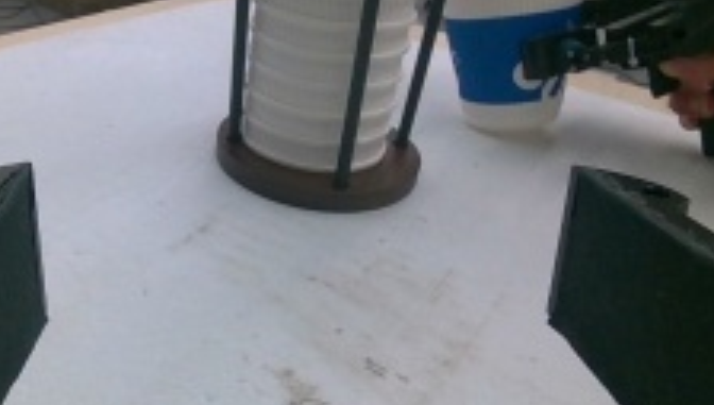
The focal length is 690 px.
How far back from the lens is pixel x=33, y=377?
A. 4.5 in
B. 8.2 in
B. 8.2 in

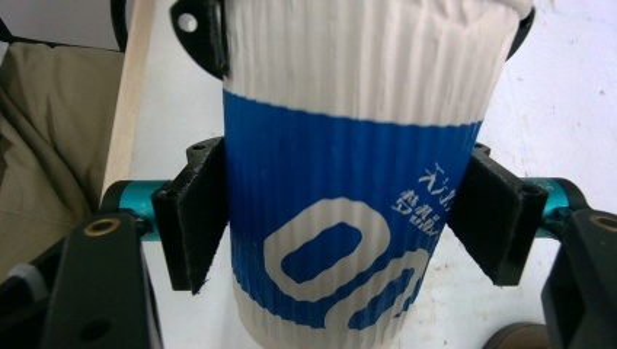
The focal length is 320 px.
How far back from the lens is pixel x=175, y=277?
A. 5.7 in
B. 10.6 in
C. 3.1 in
C. 3.1 in

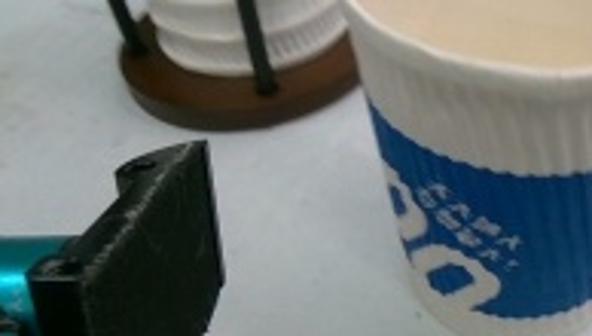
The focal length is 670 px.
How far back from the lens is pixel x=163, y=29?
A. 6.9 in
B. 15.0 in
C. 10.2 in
C. 10.2 in

